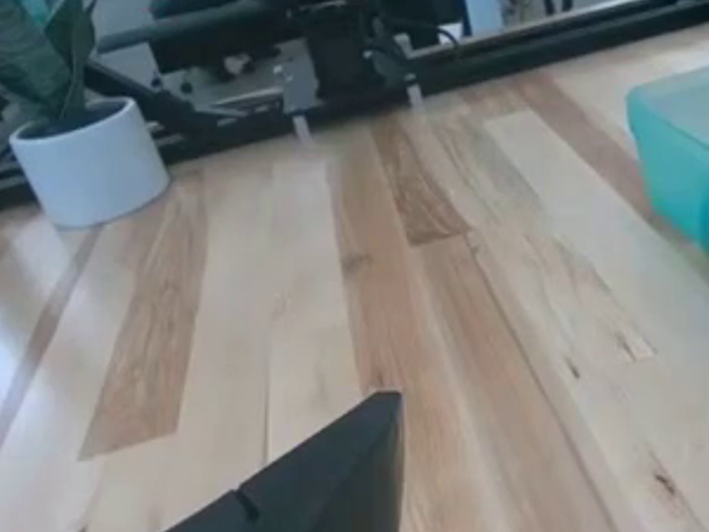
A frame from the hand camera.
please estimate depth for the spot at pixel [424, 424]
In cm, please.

Approx. 32.4 cm

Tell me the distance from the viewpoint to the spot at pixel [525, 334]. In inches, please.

Approx. 14.1 in

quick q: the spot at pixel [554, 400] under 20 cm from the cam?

Nope

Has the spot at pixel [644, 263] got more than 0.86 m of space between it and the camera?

Nope

